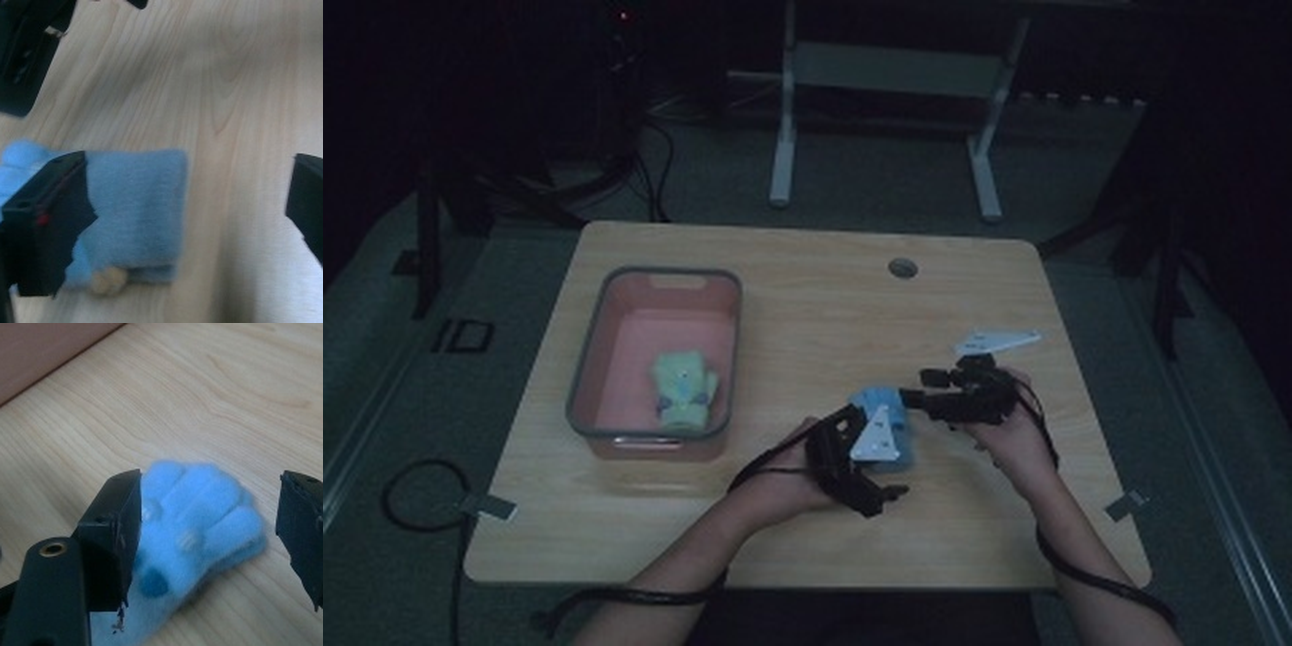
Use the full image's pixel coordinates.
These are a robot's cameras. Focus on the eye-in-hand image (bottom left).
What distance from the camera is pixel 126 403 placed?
249 mm

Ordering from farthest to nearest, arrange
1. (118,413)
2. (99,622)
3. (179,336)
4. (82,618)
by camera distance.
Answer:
1. (179,336)
2. (118,413)
3. (99,622)
4. (82,618)

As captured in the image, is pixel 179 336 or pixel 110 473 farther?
pixel 179 336

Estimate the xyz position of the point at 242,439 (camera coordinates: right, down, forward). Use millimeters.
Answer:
(54, -30, 205)

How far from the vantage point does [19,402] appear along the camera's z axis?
0.921ft

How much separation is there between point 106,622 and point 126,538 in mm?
63

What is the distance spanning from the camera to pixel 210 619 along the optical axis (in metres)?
0.151

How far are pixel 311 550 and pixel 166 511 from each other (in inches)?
3.65

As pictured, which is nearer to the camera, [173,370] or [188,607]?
[188,607]

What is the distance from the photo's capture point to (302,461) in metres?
0.186

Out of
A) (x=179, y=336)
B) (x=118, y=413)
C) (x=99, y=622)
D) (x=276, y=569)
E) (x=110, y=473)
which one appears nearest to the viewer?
(x=99, y=622)

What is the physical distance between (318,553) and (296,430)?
142 millimetres

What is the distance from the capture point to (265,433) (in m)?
0.203

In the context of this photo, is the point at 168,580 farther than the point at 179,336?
No

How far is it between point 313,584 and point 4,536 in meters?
0.189

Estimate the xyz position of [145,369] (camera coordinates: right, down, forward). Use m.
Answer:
(-0.014, -0.099, 0.268)

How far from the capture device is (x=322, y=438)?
0.627ft

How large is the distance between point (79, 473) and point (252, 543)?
127 mm

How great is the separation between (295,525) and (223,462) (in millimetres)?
113

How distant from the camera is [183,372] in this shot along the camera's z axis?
255 millimetres

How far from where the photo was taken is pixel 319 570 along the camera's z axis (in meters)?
0.075

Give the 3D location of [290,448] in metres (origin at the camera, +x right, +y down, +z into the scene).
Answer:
(0.082, -0.023, 0.192)

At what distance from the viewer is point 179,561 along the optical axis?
0.147m
